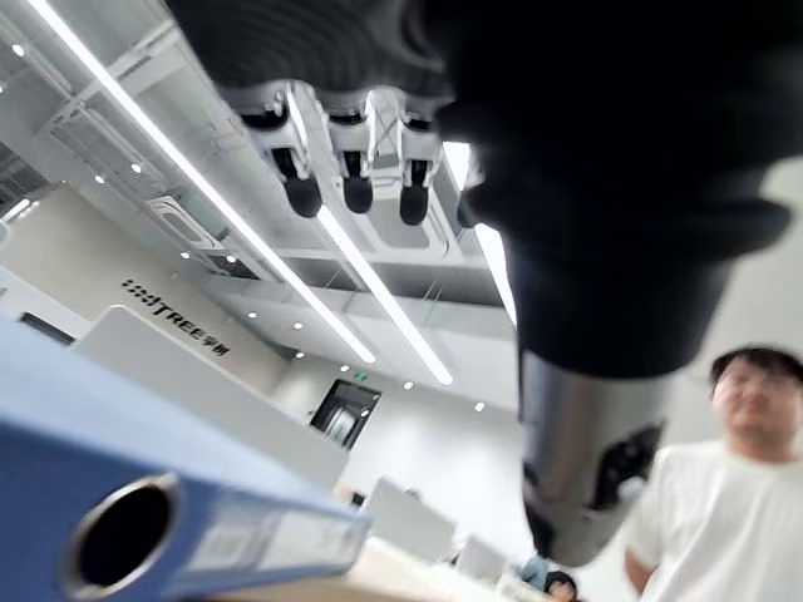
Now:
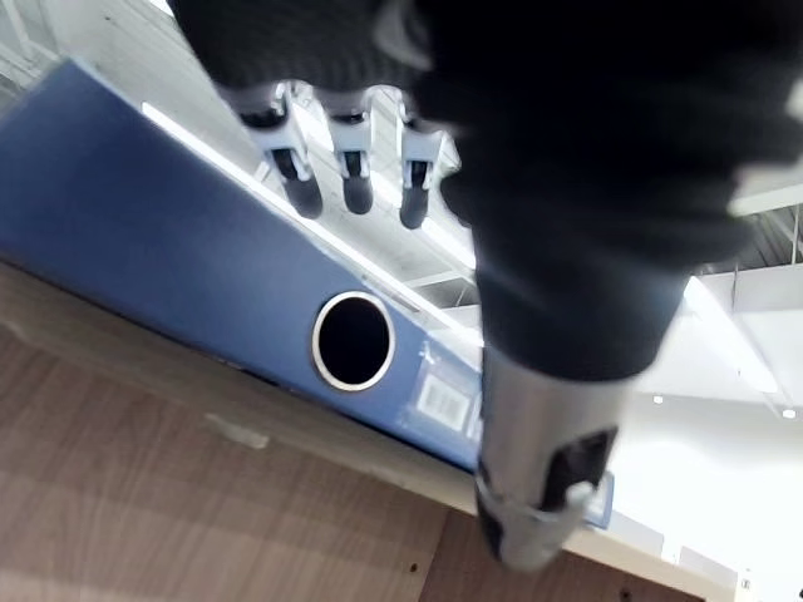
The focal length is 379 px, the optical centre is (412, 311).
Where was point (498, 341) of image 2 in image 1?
on the gripper
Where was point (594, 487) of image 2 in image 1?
on the gripper
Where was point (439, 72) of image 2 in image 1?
on the gripper
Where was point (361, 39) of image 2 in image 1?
on the gripper
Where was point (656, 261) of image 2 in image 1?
on the gripper
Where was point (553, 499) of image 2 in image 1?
on the gripper
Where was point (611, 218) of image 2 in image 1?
on the gripper
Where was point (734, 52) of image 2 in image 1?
on the gripper
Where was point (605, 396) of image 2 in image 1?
on the gripper
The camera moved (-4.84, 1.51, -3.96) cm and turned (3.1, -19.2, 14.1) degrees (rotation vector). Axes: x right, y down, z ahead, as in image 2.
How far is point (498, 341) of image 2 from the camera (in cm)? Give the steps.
In image 1: it moves with the camera, so can't triangulate
Depth ≈ 7.4 cm
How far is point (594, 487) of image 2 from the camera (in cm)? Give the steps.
In image 1: it moves with the camera, so can't triangulate
Depth ≈ 10.4 cm
